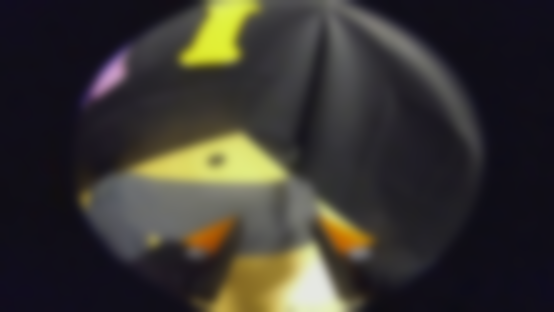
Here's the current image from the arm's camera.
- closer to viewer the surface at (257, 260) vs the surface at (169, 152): The surface at (257, 260).
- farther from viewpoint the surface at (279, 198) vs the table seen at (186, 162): The table seen at (186, 162).
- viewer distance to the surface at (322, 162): 52.8 cm.
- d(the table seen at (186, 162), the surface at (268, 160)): 23.7 cm.
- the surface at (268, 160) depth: 36.5 cm.
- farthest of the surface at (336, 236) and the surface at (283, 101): The surface at (283, 101).
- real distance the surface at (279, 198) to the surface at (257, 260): 13.6 cm.
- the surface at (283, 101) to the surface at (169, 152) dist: 45.2 cm.
